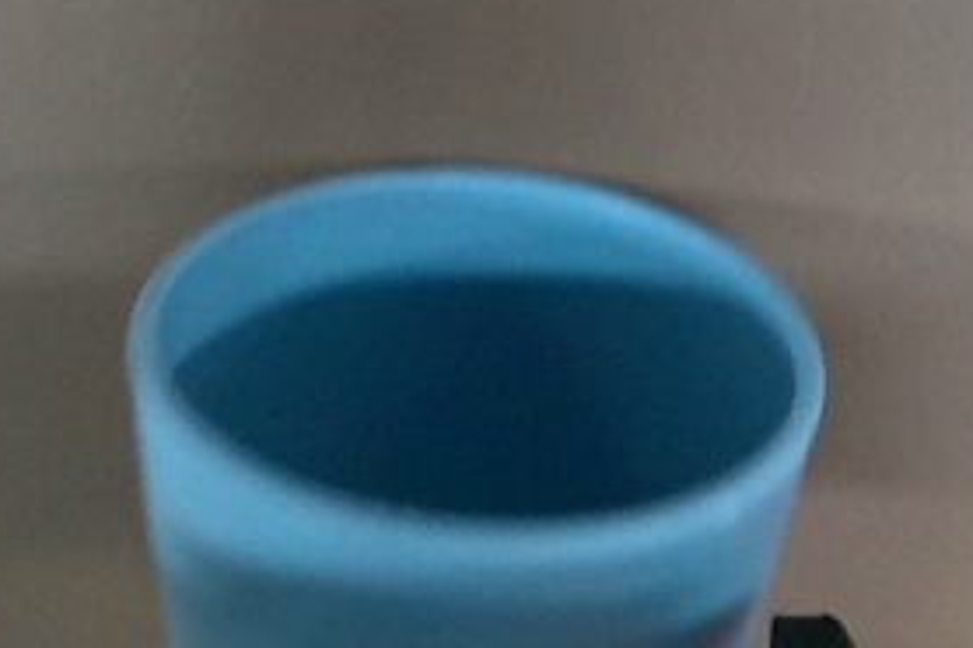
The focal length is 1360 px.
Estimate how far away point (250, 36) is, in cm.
17.9
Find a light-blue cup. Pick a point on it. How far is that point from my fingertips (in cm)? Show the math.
Where the fingertips would meet: pixel (374, 642), depth: about 16.4 cm
Light-blue cup: pixel (474, 422), depth: about 19.2 cm
Ahead = object depth - fingertip depth = 19.2 - 16.4 = 2.8 cm
Right of the fingertips: about 1.2 cm
Down from the fingertips: about -2.1 cm
Total distance = sqrt(ahead^2 + right^2 + down^2) = sqrt(2.8^2 + 1.2^2 + (-2.1)^2) = 3.7 cm
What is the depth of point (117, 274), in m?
0.194
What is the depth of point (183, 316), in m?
0.172
